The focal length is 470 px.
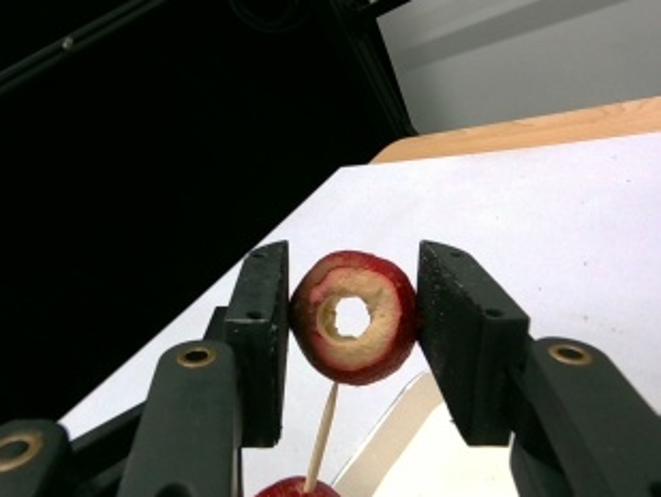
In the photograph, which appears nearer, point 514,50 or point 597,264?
point 597,264

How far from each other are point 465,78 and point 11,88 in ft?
4.30

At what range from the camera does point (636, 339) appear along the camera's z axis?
212 millimetres

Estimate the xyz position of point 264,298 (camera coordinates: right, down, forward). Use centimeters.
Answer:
(-1.1, 0.9, 8.0)

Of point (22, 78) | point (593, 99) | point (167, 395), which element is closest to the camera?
point (167, 395)

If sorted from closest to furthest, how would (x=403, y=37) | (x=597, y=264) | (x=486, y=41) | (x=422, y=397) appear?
(x=422, y=397) < (x=597, y=264) < (x=486, y=41) < (x=403, y=37)

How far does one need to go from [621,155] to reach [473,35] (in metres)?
1.34

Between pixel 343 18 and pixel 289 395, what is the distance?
1.28 metres

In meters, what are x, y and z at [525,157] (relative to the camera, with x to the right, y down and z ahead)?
(0.162, -0.076, 0.394)

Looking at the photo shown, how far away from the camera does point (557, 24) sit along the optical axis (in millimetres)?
1336

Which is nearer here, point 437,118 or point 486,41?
point 486,41

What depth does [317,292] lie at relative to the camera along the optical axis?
0.282ft

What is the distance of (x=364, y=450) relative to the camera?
216 mm

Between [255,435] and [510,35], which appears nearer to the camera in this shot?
[255,435]

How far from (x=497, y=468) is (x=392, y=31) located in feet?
5.55

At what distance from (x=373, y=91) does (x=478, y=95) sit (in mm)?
401

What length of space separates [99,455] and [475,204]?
34.9cm

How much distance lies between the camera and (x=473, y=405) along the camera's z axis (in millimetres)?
75

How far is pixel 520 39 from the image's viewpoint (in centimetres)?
141.1

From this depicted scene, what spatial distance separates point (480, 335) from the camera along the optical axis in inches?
2.86

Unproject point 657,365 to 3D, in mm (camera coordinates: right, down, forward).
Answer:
(136, 49, 197)

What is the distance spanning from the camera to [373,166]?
568 mm

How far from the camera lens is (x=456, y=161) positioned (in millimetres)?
457
